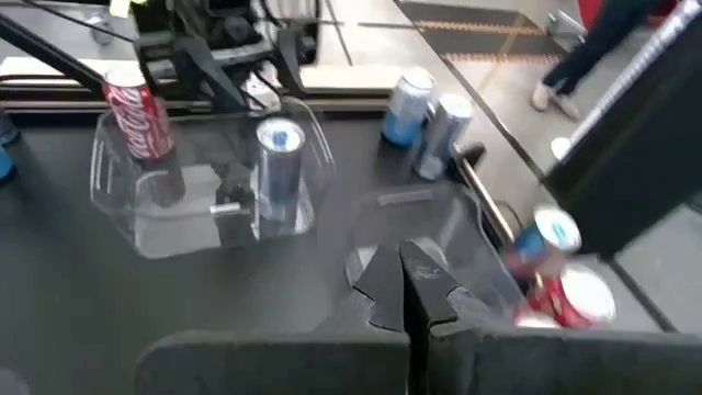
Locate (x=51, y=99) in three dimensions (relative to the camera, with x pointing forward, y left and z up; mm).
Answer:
(543, 472, 154)

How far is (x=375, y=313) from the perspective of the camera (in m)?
0.064

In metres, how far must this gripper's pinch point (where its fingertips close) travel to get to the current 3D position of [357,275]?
0.355

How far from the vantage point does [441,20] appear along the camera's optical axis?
3.259 m

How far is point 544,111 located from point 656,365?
9.484ft

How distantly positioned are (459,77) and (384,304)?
9.192 ft

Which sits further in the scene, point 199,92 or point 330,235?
point 330,235

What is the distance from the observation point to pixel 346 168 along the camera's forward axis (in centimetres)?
58.6

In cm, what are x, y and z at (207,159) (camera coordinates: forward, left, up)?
(51.4, 21.6, 5.7)

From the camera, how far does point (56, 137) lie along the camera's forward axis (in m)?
0.513

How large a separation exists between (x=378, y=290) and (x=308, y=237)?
418 mm

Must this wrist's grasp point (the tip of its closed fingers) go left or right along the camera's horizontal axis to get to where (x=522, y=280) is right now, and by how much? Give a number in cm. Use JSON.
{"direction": "right", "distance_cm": 19.7}

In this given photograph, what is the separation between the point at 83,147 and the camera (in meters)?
0.511

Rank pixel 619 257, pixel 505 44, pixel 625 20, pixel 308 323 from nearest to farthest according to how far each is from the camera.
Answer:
pixel 308 323, pixel 619 257, pixel 625 20, pixel 505 44

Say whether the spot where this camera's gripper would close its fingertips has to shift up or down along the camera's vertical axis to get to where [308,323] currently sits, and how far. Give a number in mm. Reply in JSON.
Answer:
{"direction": "down", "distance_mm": 124}

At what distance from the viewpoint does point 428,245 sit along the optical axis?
51.1 cm

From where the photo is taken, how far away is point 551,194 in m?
1.921

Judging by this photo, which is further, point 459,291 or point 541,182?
point 541,182

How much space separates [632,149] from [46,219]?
1403 millimetres

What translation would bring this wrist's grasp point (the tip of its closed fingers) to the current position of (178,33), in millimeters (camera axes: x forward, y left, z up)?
(210, 172, 168)

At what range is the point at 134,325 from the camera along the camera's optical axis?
0.371 m

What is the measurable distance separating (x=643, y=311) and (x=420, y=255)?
6.383 feet

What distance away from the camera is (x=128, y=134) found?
1.492ft

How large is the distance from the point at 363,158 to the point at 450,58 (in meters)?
2.522

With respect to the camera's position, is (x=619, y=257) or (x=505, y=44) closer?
(x=619, y=257)

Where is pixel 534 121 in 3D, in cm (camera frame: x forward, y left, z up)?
(241.4, -121.2, 53.0)

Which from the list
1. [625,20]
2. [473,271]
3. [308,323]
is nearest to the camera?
[308,323]
